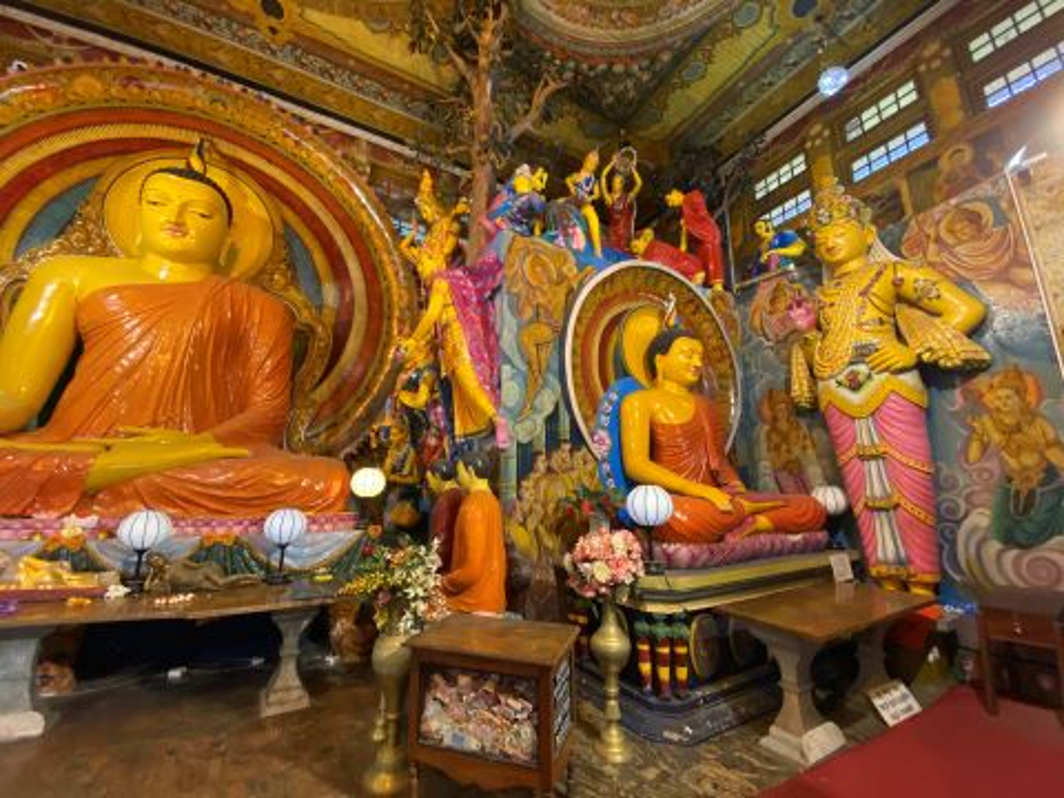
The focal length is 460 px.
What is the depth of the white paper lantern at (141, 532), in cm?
248.8
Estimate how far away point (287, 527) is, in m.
2.791
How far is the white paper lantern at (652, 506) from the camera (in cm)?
229.1
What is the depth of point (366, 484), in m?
3.611
